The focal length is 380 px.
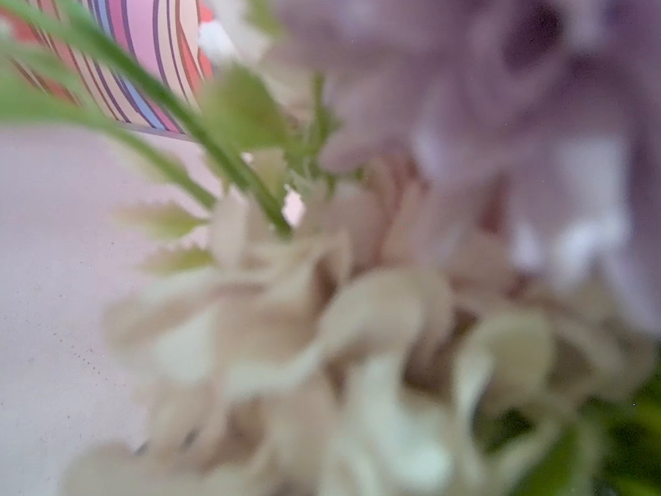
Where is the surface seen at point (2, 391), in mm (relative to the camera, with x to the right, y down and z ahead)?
(-205, 83, 285)

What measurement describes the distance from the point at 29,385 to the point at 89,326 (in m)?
0.05

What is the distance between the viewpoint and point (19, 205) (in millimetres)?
367

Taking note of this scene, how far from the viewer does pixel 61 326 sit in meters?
0.32

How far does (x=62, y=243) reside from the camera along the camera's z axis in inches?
14.33

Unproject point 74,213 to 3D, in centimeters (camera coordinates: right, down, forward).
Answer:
(-23.2, -3.3, 38.7)

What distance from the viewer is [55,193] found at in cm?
39.0

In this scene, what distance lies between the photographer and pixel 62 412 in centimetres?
29.1

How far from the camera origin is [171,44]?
476 millimetres

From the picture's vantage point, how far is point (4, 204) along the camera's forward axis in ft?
1.19

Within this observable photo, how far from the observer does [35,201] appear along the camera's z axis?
37.7cm

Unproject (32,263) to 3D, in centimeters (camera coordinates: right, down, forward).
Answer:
(-23.2, 0.9, 34.3)

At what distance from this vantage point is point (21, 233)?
0.35 m
